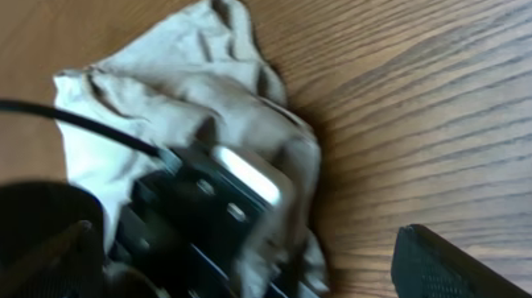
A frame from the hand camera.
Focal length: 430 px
Prompt: How much more must the gripper move forward for its fingers to be level with the cloth at pixel column 214, row 108? Answer in inches. Round it.
Response: Roughly 8 inches.

Prompt: how much left or right till im lined up with the cloth at pixel column 214, row 108
Answer in inches. Round it.
Response: 1 inch left.

